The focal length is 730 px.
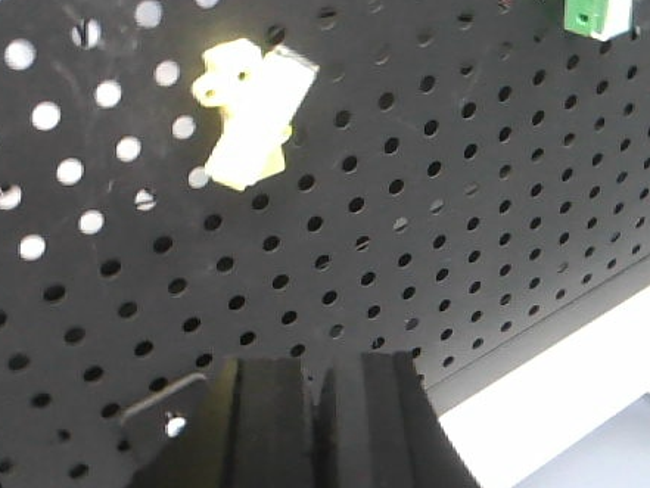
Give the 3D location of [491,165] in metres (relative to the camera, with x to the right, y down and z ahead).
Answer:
(0.060, -0.028, 0.260)

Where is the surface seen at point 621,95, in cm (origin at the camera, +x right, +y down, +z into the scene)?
(11.4, -5.8, 28.0)

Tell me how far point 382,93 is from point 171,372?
10.9 centimetres

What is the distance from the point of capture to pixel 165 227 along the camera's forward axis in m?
0.205

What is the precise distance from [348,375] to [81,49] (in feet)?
0.376

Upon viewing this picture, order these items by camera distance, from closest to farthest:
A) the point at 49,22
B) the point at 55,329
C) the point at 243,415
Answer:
the point at 243,415, the point at 49,22, the point at 55,329

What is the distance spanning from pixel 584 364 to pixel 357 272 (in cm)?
14.1

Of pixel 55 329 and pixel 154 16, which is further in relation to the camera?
pixel 55 329

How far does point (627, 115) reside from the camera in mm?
287

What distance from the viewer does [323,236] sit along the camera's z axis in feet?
0.774

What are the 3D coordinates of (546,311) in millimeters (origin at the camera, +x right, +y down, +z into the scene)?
(97, 30, 322)

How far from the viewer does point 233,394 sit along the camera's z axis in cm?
9.7

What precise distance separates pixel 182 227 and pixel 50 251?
3.6cm

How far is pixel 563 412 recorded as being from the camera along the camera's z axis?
1.048 ft

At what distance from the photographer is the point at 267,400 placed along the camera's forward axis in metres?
0.096

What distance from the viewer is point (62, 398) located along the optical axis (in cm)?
21.3

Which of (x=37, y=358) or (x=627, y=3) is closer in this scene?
(x=37, y=358)

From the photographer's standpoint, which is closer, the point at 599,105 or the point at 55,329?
the point at 55,329

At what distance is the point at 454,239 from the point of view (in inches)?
10.59

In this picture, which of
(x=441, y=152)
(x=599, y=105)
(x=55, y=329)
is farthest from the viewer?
(x=599, y=105)

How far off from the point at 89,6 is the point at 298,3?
0.182ft

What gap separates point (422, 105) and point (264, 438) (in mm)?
163

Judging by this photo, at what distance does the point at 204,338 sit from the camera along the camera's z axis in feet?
0.755
